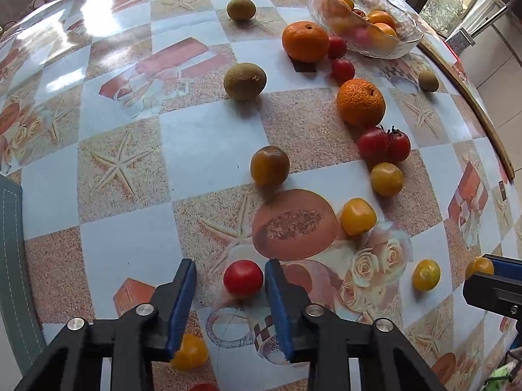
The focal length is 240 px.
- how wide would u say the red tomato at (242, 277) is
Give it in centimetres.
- 2 cm
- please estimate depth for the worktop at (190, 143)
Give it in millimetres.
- 143 mm
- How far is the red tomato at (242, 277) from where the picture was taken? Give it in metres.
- 0.11 m
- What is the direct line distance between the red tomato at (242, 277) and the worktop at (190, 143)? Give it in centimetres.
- 9 cm
